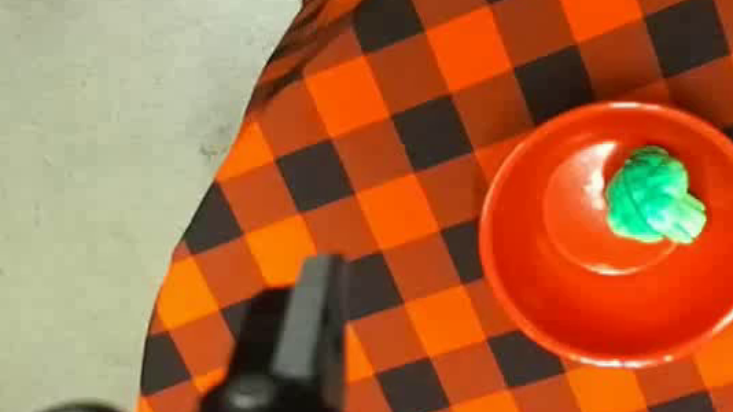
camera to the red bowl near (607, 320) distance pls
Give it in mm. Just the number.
629
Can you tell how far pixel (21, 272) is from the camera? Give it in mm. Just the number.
1768
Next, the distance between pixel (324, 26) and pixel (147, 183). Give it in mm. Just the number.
1004
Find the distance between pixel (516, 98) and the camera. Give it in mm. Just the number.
628
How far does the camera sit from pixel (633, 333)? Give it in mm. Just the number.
621
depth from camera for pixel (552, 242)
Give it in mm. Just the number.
640
